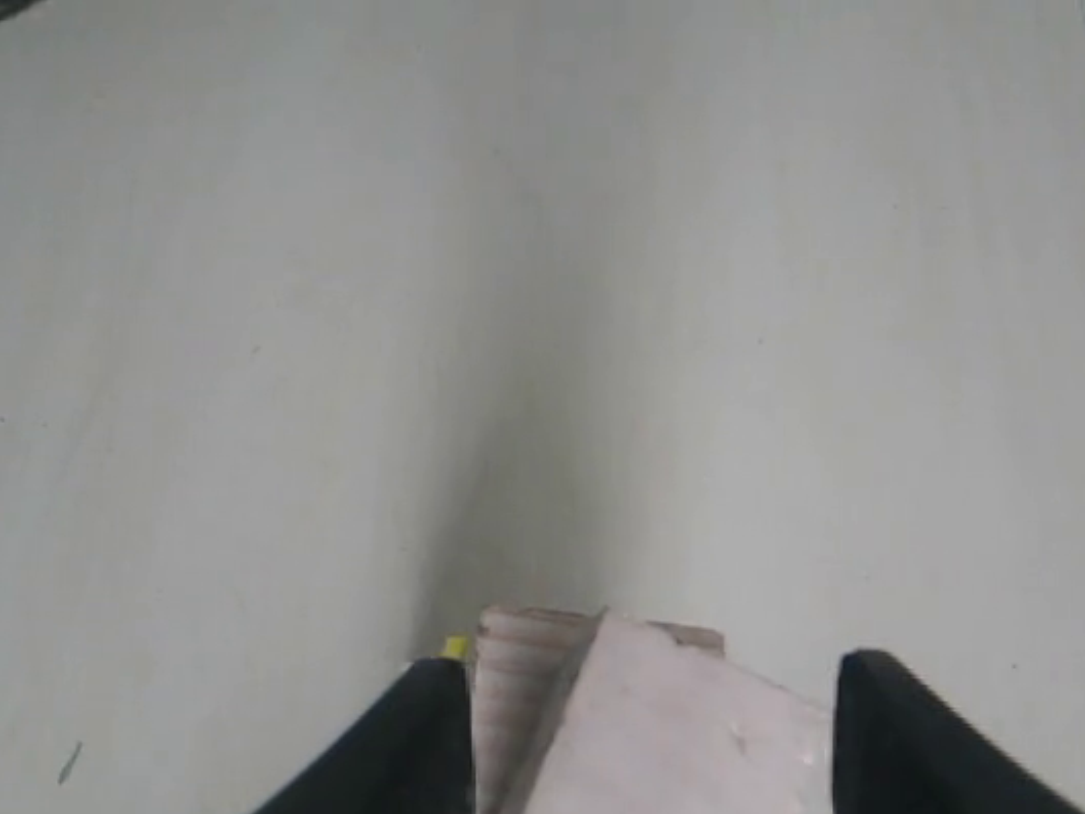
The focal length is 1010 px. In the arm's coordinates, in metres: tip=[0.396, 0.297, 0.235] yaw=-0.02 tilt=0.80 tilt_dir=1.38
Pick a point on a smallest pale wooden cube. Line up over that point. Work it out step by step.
Smallest pale wooden cube: at (651, 806)
Spot straight below the gripper: (605, 766)
Gap right in the picture ≈ 0.007 m
Gap up in the picture ≈ -0.006 m
Picture right, in the arm's axes = (cos(yaw), sin(yaw)) = (cos(-0.02), sin(-0.02)) = (1.000, -0.020)
Picture up, in the arm's axes = (-sin(yaw), cos(yaw)) = (0.020, 1.000)
Move = gap right × picture right + gap up × picture up = 0.007 × (1.000, -0.020) + (-0.006) × (0.020, 1.000) = (0.007, -0.006) m
Target = tip + move = (0.396, 0.297) + (0.007, -0.006) = (0.403, 0.291) m
Length of the move = √(0.007² + (-0.006)²) = 0.009 m
Lined up to begin with (within 0.02 m)? 0.009 < 0.02, so yes
